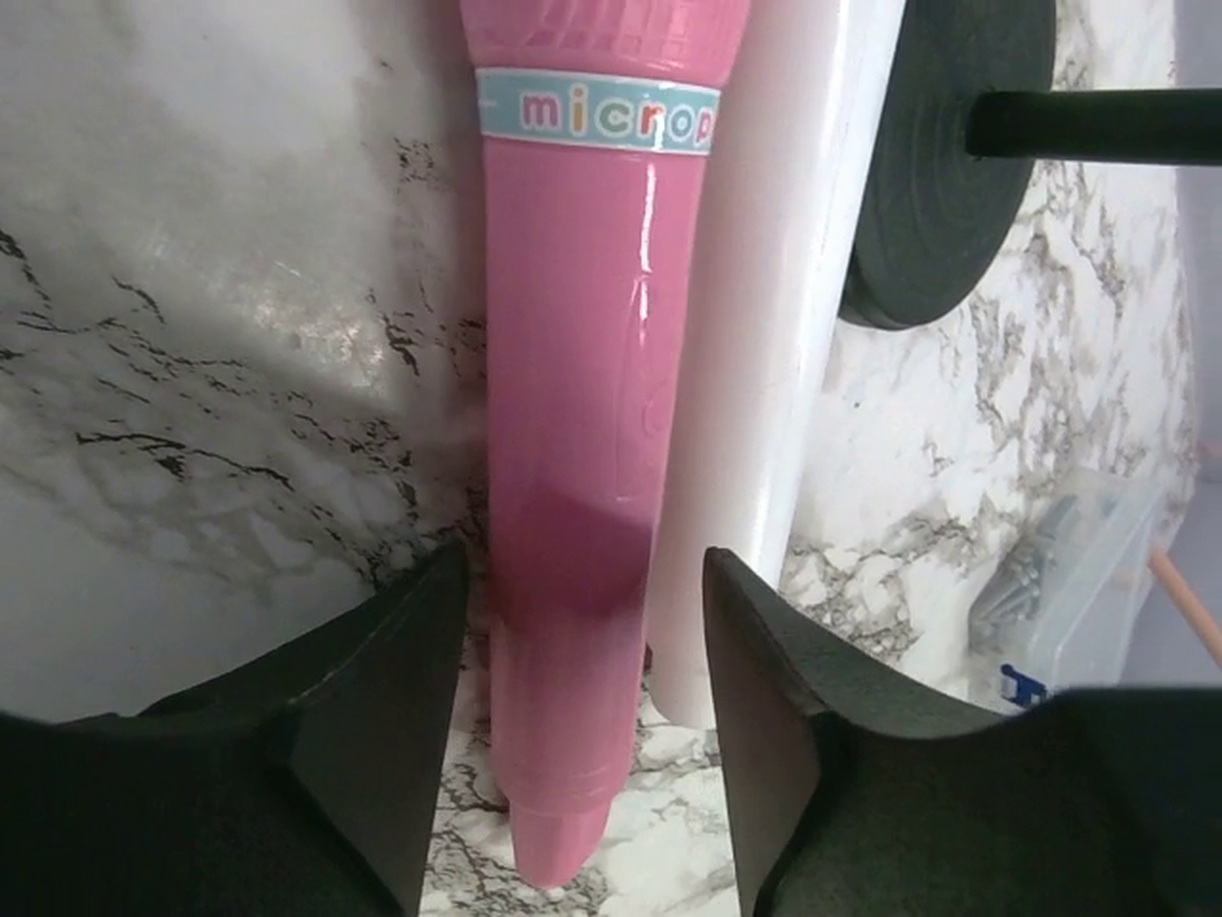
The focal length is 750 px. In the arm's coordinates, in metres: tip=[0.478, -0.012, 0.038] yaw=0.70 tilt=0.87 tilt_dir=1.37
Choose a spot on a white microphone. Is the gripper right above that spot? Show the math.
White microphone: at (783, 287)
Where the gripper would land: (583, 562)
Gap right in the image ≈ 0.041 m
Gap up in the image ≈ 0.052 m
Image right, in the arm's axes = (cos(yaw), sin(yaw)) = (cos(0.70), sin(0.70)) = (0.765, 0.644)
Image up, in the arm's axes = (-sin(yaw), cos(yaw)) = (-0.644, 0.765)
Move = gap right × image right + gap up × image up = 0.041 × (0.765, 0.644) + 0.052 × (-0.644, 0.765) = (-0.002, 0.066) m
Goal = tip + move = (0.478, -0.012) + (-0.002, 0.066) = (0.476, 0.054) m
Distance to move = √((-0.002)² + 0.066²) = 0.066 m
Lined up (within 0.02 m)? 0.066 ≥ 0.02, so no
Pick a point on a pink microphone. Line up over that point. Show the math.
Pink microphone: at (585, 384)
Where the gripper would land: (583, 562)
Gap right in the image ≈ -0.011 m
Gap up in the image ≈ 0.042 m
Image right, in the arm's axes = (cos(yaw), sin(yaw)) = (cos(0.70), sin(0.70)) = (0.765, 0.644)
Image up, in the arm's axes = (-sin(yaw), cos(yaw)) = (-0.644, 0.765)
Move = gap right × image right + gap up × image up = -0.011 × (0.765, 0.644) + 0.042 × (-0.644, 0.765) = (-0.035, 0.025) m
Goal = tip + move = (0.478, -0.012) + (-0.035, 0.025) = (0.443, 0.013) m
Distance to move = √((-0.035)² + 0.025²) = 0.043 m
Lined up to begin with (within 0.02 m)? 0.043 ≥ 0.02, so no
